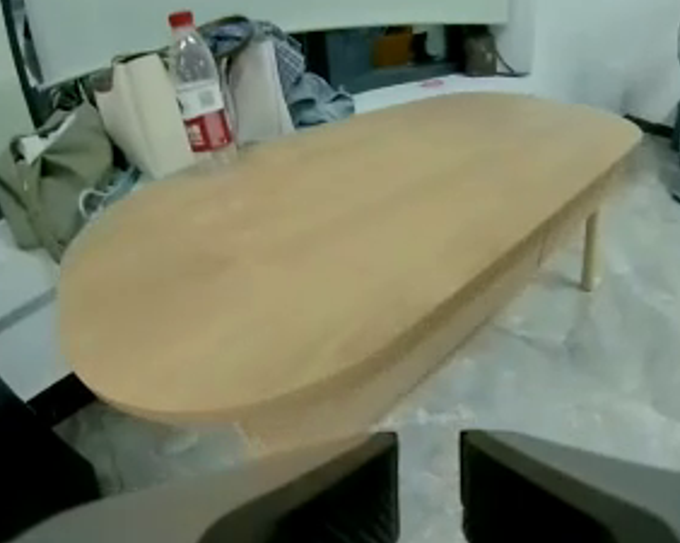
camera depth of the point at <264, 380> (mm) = 217
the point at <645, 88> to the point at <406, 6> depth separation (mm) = 561
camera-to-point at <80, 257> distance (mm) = 386
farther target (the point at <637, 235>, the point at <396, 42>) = point at <396, 42>
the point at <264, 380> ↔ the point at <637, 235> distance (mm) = 1245
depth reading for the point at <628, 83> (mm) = 1663
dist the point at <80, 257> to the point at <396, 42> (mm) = 1623
